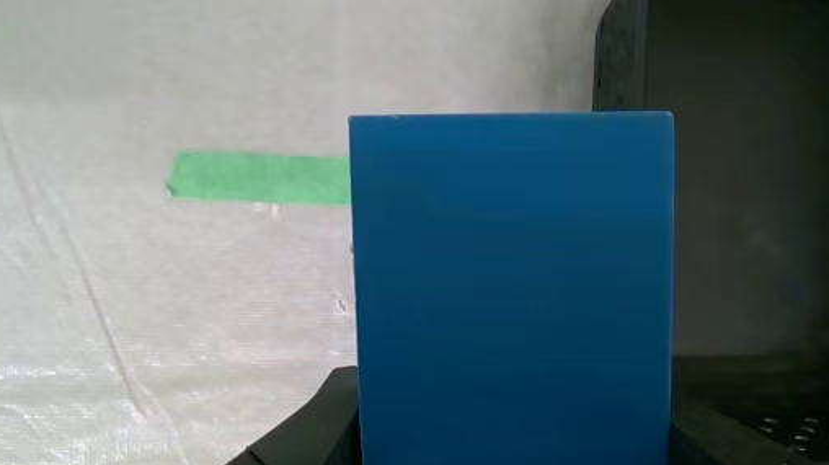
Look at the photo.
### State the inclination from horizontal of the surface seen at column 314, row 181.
0 degrees.

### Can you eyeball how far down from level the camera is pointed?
85 degrees.

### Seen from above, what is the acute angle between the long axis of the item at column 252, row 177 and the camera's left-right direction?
2 degrees.

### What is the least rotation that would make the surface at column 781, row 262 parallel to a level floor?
0 degrees.

